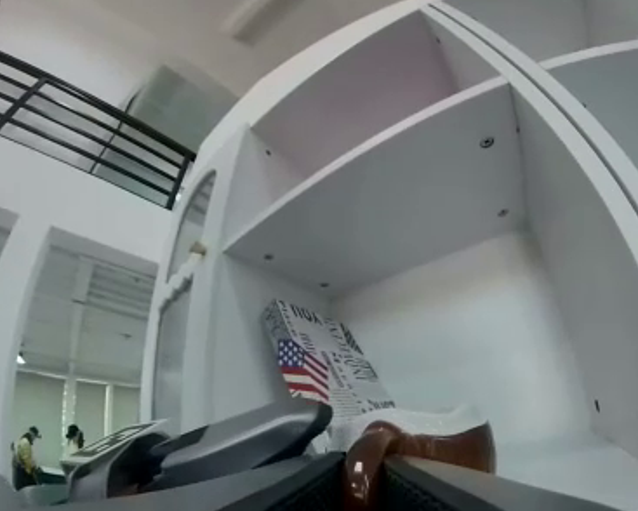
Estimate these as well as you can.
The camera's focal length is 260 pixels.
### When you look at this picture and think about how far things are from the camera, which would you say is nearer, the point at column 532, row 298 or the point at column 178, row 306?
The point at column 532, row 298.

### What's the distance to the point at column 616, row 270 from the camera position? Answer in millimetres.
105 mm.

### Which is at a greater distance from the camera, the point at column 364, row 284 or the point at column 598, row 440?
The point at column 364, row 284.

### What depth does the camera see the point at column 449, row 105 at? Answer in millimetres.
222 mm.

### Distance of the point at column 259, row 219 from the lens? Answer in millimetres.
358 mm.

